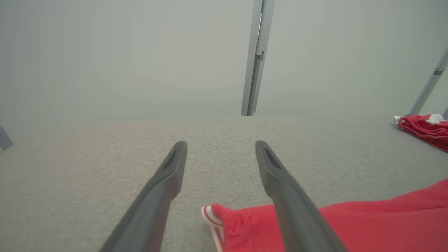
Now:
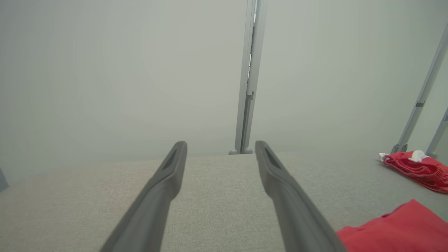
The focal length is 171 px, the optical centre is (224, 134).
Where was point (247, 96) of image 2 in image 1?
[257, 56]
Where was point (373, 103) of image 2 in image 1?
[390, 68]
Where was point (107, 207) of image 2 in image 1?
[117, 158]
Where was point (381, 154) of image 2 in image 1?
[396, 117]
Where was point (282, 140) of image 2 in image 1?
[291, 105]
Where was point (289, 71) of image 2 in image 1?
[304, 27]
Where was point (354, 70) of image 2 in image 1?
[374, 30]
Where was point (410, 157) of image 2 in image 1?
[427, 119]
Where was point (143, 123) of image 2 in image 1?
[147, 85]
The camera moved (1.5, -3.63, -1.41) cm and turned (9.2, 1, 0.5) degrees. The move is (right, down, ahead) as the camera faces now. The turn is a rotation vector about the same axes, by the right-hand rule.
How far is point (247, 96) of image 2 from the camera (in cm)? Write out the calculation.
In image 1: (257, 56)
Lens distortion: small
Corrected for the turn = (257, 56) rotated by (-9.2, -1, -0.5) degrees = (252, 87)
Parallax in y = 87 - 96 = -9 px, too small to triangulate
Estimated depth ≈ 71.6 cm
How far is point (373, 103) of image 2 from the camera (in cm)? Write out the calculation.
In image 1: (390, 68)
Lens distortion: too large to triangulate
Estimated depth ≈ 83.6 cm
